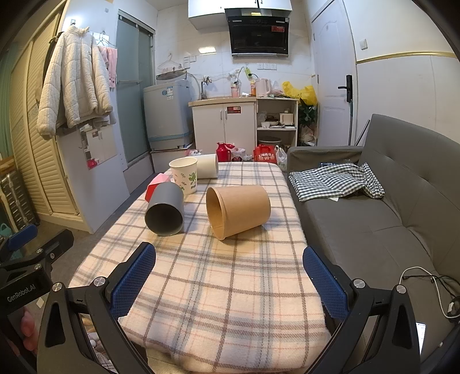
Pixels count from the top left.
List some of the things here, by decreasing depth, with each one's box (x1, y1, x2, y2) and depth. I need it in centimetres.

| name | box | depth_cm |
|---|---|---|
| washing machine | [143, 70, 194, 151] | 176.8 |
| red kettle | [216, 142, 231, 162] | 168.9 |
| checkered cloth | [289, 163, 384, 201] | 79.3 |
| white paper cup | [193, 154, 219, 179] | 49.0 |
| white paper cup | [169, 157, 198, 196] | 40.5 |
| gray cup | [145, 182, 184, 236] | 35.0 |
| brown paper cup | [206, 185, 271, 240] | 25.8 |
| checkered cloth | [70, 162, 330, 373] | 18.8 |

